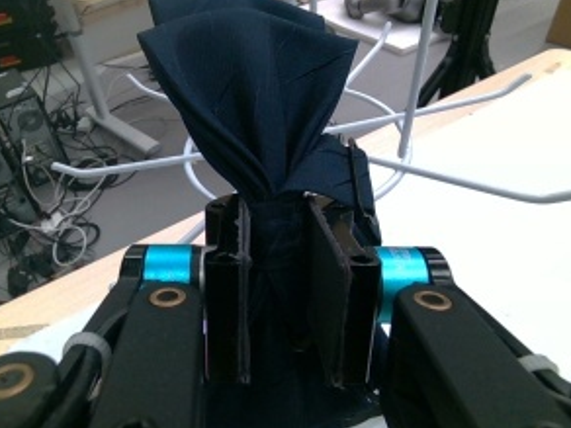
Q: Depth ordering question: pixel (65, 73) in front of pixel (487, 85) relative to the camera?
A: no
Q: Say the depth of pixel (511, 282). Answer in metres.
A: 0.39
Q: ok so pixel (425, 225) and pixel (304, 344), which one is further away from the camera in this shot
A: pixel (425, 225)
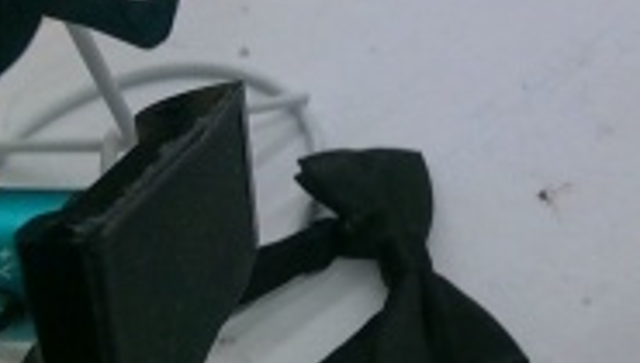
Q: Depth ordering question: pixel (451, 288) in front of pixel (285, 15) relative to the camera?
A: yes
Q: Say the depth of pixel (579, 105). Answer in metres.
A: 0.28
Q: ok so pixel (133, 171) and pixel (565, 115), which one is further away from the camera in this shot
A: pixel (565, 115)
